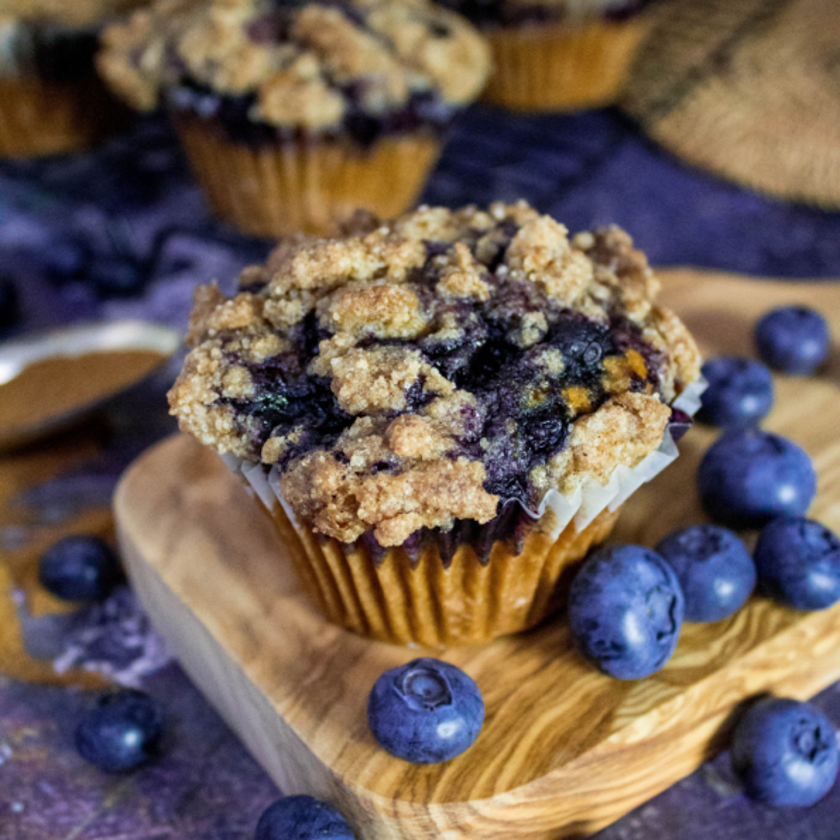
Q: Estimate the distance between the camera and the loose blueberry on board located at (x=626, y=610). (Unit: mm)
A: About 182 mm.
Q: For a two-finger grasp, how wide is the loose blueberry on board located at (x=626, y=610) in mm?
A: About 17 mm.
